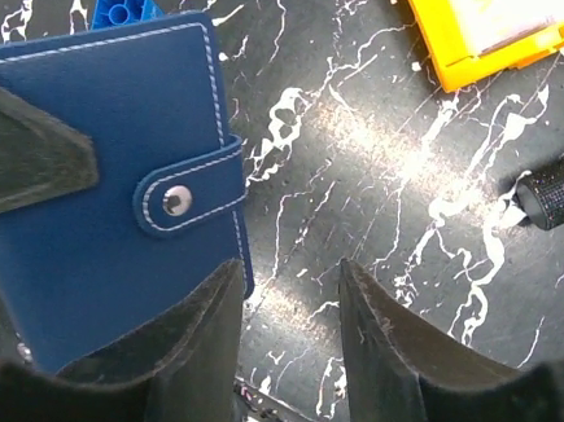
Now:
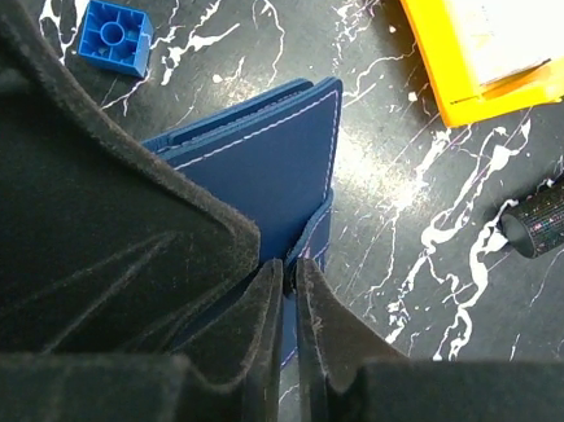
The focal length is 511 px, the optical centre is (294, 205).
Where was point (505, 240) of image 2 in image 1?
[523, 214]
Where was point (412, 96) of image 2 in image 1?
[416, 66]
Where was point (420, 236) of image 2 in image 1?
[427, 208]
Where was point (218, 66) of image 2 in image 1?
[223, 45]
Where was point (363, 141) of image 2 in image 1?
[365, 112]
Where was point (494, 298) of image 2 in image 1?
[513, 276]
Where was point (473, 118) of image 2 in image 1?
[468, 79]
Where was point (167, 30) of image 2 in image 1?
hidden
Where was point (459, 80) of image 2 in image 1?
[454, 43]
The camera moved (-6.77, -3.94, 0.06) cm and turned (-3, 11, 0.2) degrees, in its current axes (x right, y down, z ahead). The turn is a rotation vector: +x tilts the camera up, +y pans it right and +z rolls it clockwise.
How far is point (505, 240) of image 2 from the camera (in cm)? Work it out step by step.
Match in image 1: (523, 214)
Lens distortion: small
With the camera's turn undone = (523, 214) rotated by (3, -11, -0.2) degrees = (413, 187)
Parallax in x = 413 - 505 = -92 px
Pixels from centre = 413 - 294 = 119 px
Depth = (focal length * move right - pixels from centre * move ahead) / parallax = (511 * (-6.77) - 119 * 0.06) / (-92) = (-3459.47 - 7.14) / (-92) = -3466.61 / (-92) = 37.7 cm
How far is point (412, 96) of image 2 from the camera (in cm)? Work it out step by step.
Match in image 1: (416, 66)
Lens distortion: small
With the camera's turn undone = (416, 66) rotated by (3, -11, -0.2) degrees = (316, 41)
Parallax in x = 316 - 412 = -96 px
Pixels from centre = 316 - 294 = 22 px
Depth = (focal length * move right - pixels from centre * move ahead) / parallax = (511 * (-6.77) - 22 * 0.06) / (-96) = (-3459.47 - 1.32) / (-96) = -3460.79 / (-96) = 36.0 cm
